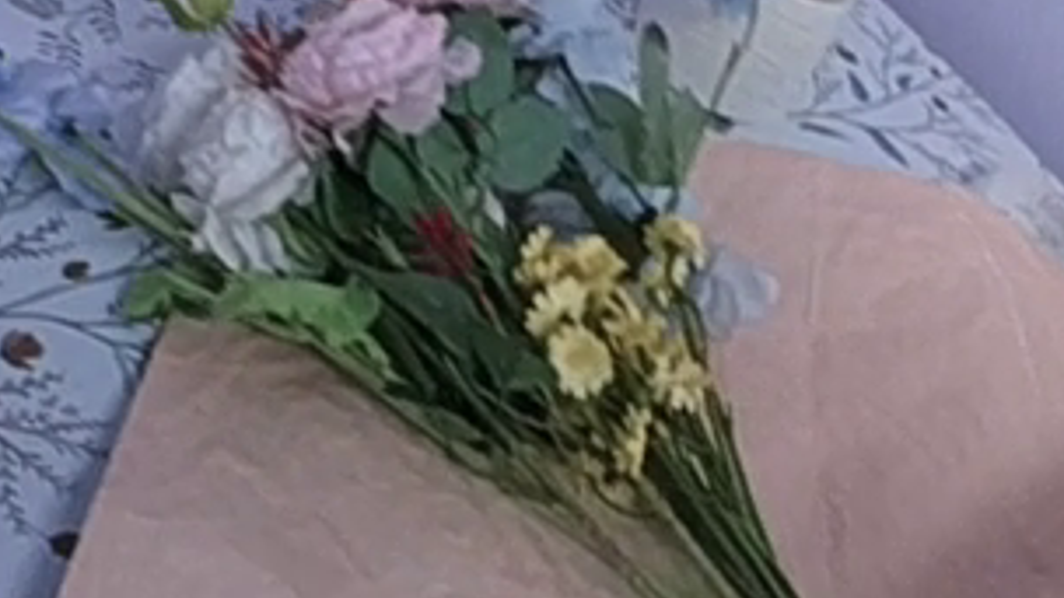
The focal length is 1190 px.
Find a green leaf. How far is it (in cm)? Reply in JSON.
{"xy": [526, 131], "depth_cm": 44.7}
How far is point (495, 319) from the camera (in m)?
0.399
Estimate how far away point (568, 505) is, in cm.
39.6
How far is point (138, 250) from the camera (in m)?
0.421
